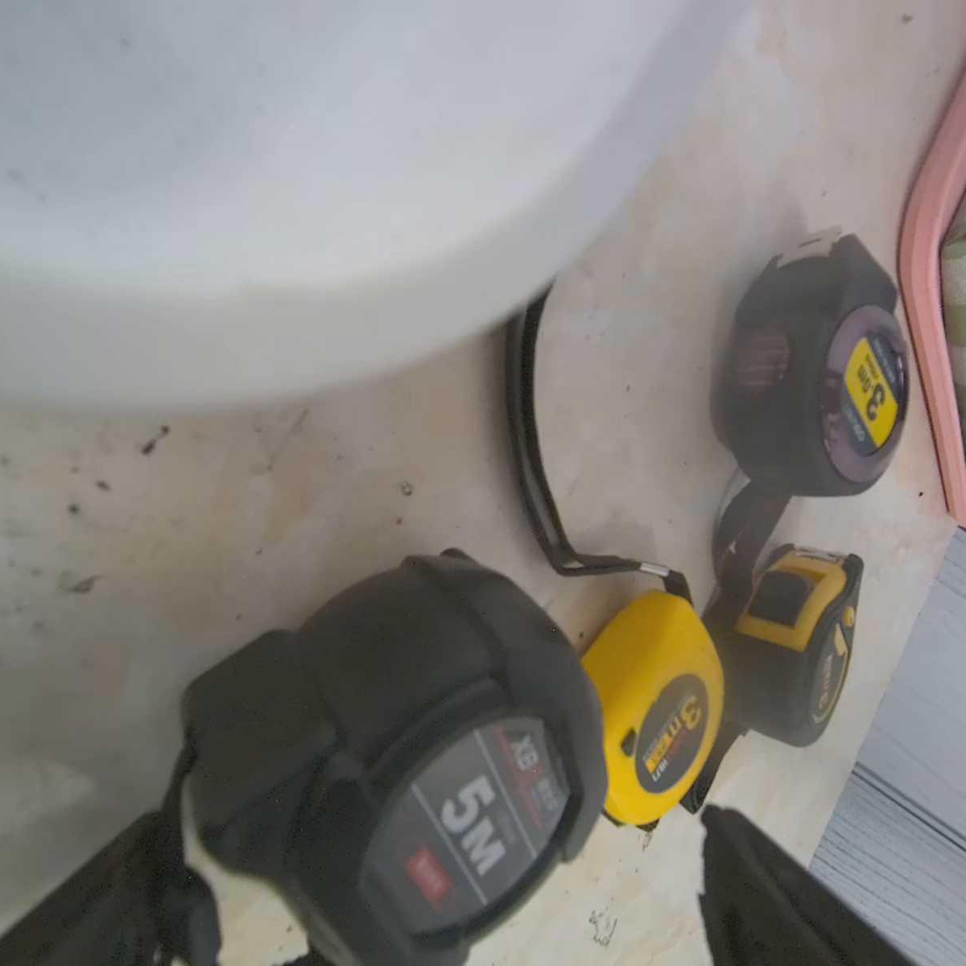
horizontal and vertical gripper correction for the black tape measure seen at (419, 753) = left by 4 millimetres and up by 24 millimetres
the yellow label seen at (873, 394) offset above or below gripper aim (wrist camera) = up by 46 millimetres
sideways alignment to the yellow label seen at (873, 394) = right by 124 millimetres
